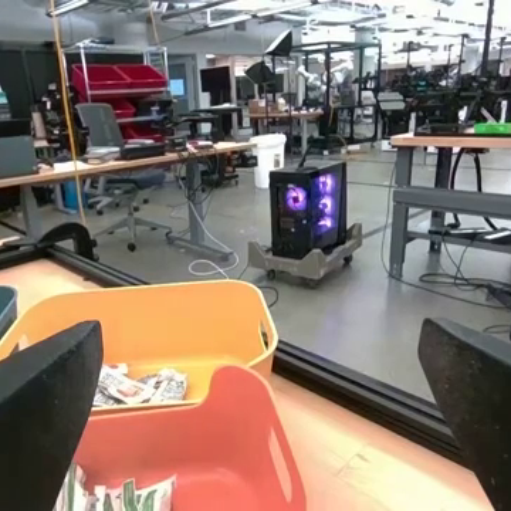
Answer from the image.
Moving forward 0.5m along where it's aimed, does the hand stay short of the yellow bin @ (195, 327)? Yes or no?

No.

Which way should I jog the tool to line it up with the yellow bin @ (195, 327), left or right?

Left.

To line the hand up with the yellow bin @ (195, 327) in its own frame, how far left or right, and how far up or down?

0.029m to the left, 0.163m down.

